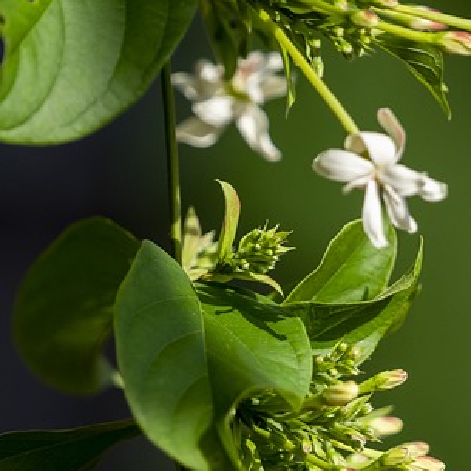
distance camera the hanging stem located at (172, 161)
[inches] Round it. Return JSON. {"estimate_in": 16}
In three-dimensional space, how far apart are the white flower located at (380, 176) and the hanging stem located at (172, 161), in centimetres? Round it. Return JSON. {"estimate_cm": 5}
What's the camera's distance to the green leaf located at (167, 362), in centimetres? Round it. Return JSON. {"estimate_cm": 37}
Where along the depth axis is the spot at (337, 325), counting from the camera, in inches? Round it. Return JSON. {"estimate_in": 17}
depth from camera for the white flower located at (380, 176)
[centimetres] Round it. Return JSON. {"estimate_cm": 39}
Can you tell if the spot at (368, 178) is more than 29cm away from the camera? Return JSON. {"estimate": true}
